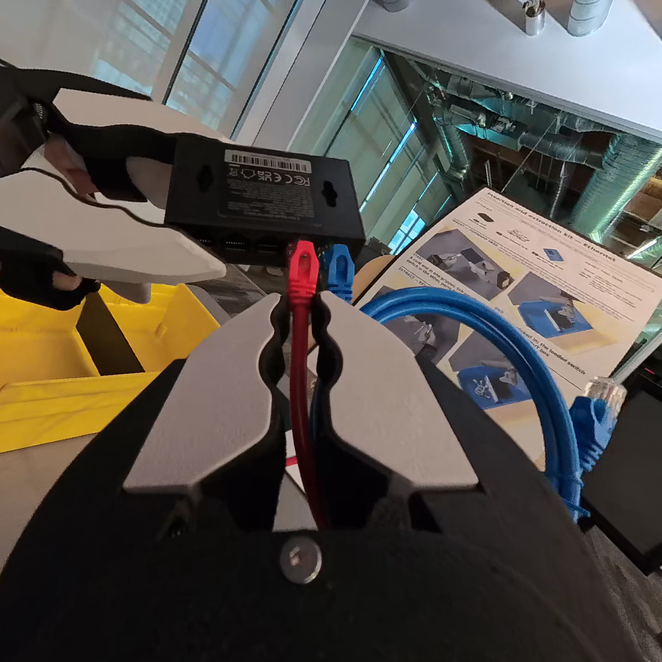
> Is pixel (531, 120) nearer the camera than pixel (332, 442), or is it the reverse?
pixel (332, 442)
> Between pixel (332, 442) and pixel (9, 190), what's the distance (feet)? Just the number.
0.5
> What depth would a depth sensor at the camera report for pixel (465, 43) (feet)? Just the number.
8.5
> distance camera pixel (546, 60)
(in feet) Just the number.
7.8
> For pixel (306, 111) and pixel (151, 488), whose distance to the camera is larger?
pixel (306, 111)
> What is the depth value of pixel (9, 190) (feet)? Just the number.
0.4
